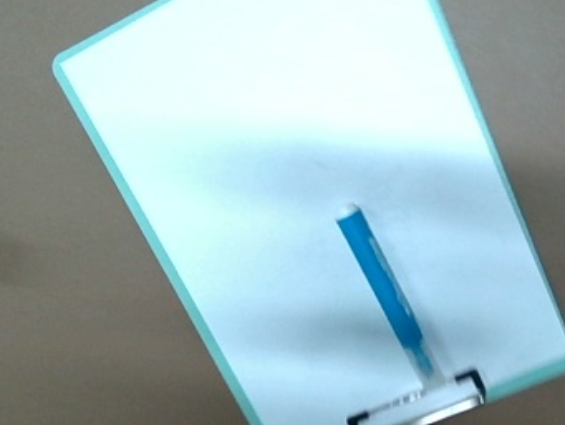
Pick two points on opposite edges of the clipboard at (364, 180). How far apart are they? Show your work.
True size ≈ 22.1 cm
Endpoints: (170, 278), (484, 121)
Size in pixels = √((484 − 170)² + (278 − 121)²) = 351 px
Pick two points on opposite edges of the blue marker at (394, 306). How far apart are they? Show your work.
True size ≈ 13.0 cm
Endpoints: (346, 211), (434, 384)
Size in pixels = √((434 − 346)² + (384 − 211)²) = 194 px
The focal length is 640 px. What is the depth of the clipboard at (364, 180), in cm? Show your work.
Depth = focal length × true size / size in pixels = 640 × 22.1 / 351 = 40.3 cm
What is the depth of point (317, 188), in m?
0.395
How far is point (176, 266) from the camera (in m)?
0.415
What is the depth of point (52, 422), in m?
0.455
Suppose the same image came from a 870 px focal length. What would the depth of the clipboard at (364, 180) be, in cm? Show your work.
Depth = focal length × true size / size in pixels = 870 × 22.1 / 351 = 54.8 cm
